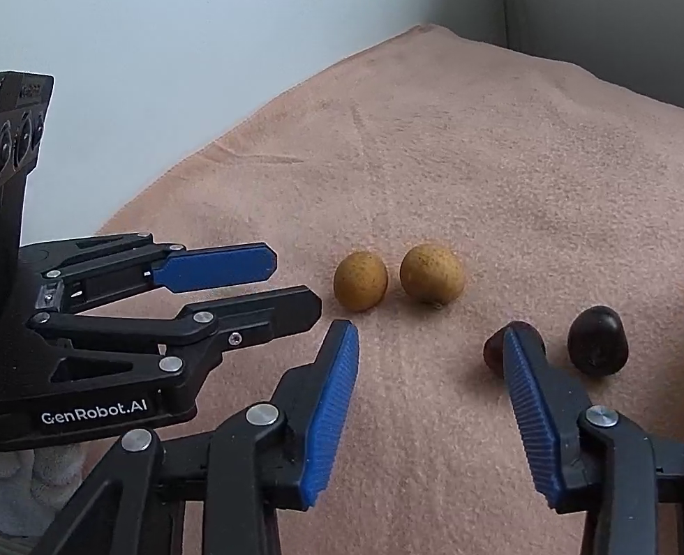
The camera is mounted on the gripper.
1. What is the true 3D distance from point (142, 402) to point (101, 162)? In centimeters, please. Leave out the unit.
24.7
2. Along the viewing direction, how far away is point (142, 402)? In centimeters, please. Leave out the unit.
10.6
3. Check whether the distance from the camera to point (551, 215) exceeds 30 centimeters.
No
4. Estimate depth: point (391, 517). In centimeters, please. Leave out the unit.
14.3
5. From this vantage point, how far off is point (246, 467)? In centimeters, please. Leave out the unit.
7.1
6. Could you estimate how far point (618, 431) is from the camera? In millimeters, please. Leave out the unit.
66
